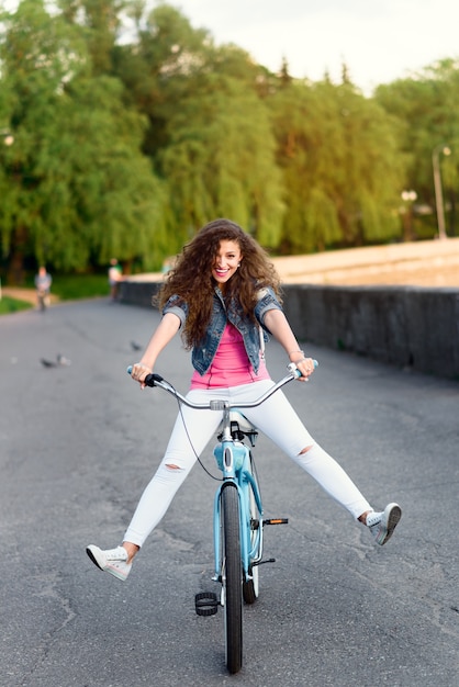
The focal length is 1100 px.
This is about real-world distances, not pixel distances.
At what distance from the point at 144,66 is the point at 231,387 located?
58.7 m

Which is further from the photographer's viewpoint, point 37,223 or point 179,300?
point 37,223

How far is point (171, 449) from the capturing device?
4387 millimetres

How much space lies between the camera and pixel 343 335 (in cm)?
1673

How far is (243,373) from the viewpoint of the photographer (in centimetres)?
444

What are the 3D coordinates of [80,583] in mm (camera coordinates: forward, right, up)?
(5105, -688, -1110)

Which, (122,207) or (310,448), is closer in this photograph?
(310,448)

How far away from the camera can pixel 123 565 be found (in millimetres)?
4371

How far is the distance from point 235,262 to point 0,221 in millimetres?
46156

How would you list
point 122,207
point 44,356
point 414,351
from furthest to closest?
point 122,207 → point 44,356 → point 414,351

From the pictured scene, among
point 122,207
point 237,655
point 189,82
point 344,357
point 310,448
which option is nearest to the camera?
point 237,655

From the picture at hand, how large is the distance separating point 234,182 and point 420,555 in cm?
4629

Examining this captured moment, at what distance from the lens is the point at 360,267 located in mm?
51031

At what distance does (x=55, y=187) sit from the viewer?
1924 inches

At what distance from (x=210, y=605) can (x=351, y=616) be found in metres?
0.61

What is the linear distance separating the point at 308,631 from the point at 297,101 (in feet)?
191

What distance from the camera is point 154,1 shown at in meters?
59.6

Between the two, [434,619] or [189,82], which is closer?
[434,619]

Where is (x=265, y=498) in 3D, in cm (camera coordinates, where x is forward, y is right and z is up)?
(660, 21, -93)

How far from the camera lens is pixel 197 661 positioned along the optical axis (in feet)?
12.9

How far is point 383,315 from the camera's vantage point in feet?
47.1

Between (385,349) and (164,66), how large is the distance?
166 ft

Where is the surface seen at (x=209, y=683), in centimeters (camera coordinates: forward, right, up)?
(371, -7, -114)
